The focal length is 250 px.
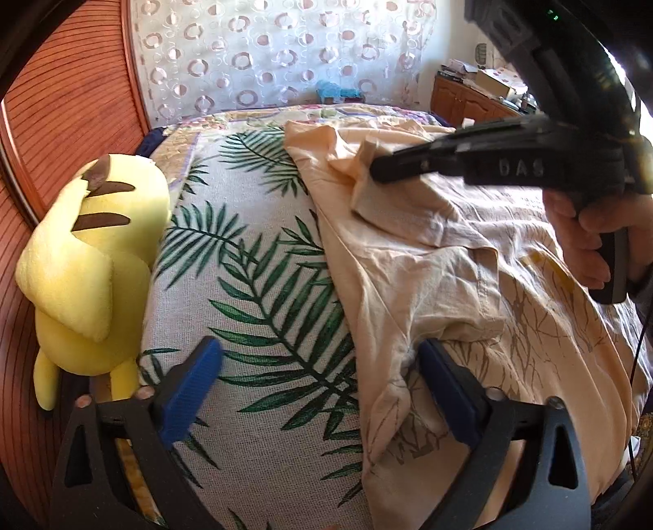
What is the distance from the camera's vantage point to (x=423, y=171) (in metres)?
0.111

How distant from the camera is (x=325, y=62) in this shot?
129.8 centimetres

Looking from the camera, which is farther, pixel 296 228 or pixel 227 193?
pixel 227 193

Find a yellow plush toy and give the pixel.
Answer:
[90,260]

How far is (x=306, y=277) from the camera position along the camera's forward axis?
136mm

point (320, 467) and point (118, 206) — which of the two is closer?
point (320, 467)

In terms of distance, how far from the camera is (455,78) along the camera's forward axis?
1302 millimetres

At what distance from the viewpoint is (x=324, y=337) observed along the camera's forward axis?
116 mm

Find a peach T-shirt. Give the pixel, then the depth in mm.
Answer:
(429, 265), 125 mm

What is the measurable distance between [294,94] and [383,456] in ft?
6.387

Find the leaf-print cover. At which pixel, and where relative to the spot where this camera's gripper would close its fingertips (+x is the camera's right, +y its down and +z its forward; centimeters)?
(253, 285), offset (-3.6, -2.9, 0.2)

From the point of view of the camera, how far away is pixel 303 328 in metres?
0.119

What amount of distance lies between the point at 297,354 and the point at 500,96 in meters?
1.891

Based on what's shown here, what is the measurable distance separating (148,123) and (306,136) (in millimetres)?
999

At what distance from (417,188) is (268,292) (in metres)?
0.110

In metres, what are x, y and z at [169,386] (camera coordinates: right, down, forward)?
(-0.052, 0.038, 0.069)

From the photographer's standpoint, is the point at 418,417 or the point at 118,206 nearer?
the point at 418,417

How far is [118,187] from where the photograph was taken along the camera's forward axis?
277mm

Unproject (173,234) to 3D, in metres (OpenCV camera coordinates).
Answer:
(-0.104, -0.028, 0.155)

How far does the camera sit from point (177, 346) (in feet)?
0.359

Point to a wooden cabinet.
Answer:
(469,97)
